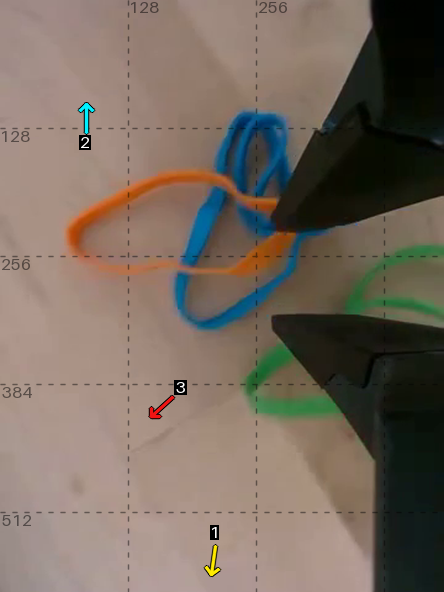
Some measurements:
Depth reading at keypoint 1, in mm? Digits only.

118

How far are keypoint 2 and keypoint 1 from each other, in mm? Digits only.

161

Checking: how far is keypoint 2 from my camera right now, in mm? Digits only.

144

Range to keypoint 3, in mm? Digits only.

126

